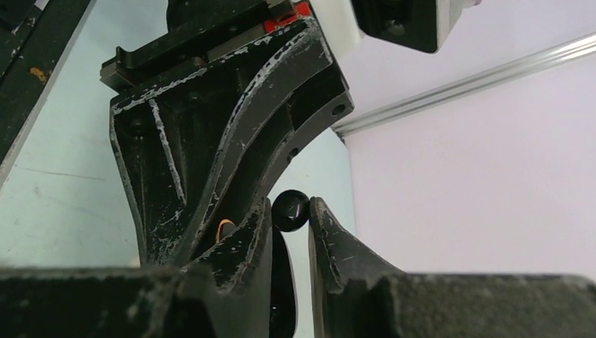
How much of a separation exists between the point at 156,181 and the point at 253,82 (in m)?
0.060

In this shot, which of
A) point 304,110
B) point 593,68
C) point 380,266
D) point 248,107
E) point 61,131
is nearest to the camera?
point 380,266

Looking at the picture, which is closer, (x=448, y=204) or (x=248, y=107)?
(x=248, y=107)

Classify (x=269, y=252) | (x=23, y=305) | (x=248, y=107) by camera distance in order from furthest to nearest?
(x=248, y=107) → (x=269, y=252) → (x=23, y=305)

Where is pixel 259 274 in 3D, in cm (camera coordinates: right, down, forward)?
(-0.9, 2.3, 8.1)

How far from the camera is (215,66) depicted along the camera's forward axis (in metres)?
0.148

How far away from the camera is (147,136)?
0.537 feet

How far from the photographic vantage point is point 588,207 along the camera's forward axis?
668 mm

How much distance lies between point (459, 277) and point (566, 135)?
2.905 ft

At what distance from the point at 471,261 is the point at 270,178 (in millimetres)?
682

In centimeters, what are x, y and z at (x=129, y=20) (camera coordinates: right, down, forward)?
(-20.0, -17.5, 42.4)

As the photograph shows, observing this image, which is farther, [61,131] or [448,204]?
[448,204]

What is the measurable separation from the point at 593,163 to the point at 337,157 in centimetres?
51.3

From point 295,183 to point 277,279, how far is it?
534 mm

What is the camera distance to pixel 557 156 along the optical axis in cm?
73.3

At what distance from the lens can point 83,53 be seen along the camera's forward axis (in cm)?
35.8

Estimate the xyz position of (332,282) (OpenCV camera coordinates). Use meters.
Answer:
(0.006, 0.021, 0.068)

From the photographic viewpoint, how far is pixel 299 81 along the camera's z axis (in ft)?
0.503

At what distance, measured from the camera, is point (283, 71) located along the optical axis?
14.5cm

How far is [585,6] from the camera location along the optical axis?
2.433 feet

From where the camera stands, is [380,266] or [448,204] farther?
[448,204]

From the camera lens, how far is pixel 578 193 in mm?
687

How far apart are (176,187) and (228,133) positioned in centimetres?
3.2
